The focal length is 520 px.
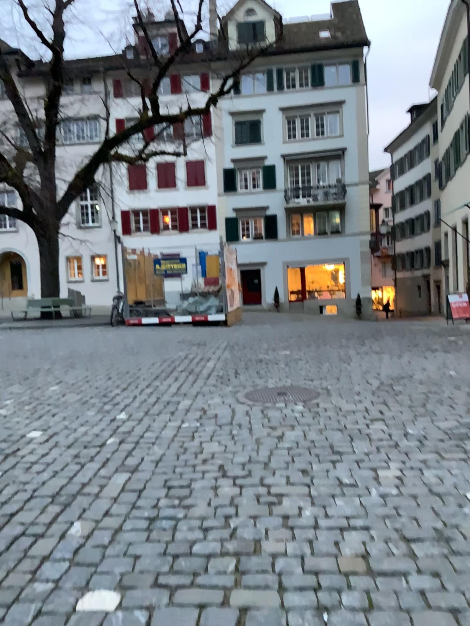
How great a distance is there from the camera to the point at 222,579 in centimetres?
221

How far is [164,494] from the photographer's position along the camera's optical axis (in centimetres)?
312

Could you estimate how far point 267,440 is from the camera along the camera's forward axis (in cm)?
404

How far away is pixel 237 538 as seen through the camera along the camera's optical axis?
2.58 meters

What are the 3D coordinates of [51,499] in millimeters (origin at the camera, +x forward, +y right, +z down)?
(3098, -1080, 1141)

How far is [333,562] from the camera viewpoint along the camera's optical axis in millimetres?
2332

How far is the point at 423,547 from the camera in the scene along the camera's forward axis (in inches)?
95.9

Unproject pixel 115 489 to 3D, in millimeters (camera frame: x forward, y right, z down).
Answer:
(3213, -730, 1124)

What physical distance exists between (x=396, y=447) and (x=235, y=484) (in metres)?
1.27

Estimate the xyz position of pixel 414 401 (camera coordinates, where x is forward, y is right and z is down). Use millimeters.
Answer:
(4898, 1681, 889)

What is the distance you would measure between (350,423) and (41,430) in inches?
102

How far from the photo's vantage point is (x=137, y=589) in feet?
7.07

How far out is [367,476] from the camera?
3.26 m

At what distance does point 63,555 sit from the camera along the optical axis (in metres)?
2.48

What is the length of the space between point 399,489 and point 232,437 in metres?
1.46
